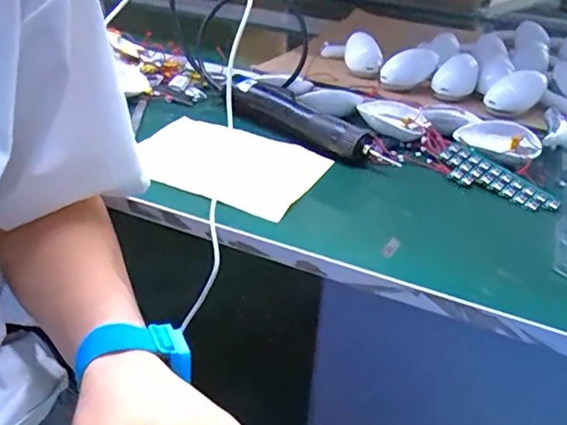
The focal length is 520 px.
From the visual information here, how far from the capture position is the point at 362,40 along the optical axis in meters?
0.700

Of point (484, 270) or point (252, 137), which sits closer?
point (484, 270)

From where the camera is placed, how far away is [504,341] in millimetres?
365

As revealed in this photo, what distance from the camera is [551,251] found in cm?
40.3

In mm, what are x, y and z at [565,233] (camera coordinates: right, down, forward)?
(238, 18, 427)

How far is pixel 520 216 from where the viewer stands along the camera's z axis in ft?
1.484

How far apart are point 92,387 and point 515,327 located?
269 mm

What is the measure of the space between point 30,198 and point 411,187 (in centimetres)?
32.0

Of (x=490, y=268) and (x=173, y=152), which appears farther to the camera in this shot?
(x=173, y=152)

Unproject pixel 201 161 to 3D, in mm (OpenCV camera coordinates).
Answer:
(-97, -60, 612)

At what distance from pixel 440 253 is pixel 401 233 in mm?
37

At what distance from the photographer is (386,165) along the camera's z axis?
19.57 inches

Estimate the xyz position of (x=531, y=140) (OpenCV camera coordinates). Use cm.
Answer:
(24.7, -7.2, 50.5)

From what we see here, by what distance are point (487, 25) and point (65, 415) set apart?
3.690 feet

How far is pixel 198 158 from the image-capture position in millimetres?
611

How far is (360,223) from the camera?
17.51 inches

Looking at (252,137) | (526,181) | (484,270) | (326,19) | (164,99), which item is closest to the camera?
(484,270)

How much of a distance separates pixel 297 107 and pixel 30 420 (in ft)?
1.210

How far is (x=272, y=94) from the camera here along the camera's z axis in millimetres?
566

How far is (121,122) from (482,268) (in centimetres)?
28.7

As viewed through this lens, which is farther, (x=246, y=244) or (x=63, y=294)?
(x=246, y=244)

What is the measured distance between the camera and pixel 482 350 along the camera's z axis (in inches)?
15.30

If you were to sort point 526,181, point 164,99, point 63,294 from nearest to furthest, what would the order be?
point 63,294 < point 526,181 < point 164,99
